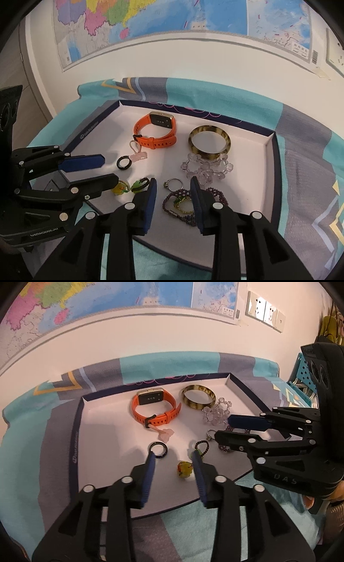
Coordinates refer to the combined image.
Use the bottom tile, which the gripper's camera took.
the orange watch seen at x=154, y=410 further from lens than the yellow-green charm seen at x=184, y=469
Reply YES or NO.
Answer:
YES
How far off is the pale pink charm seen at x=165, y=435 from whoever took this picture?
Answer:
17.1 centimeters
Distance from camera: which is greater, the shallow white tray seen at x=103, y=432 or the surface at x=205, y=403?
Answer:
the surface at x=205, y=403
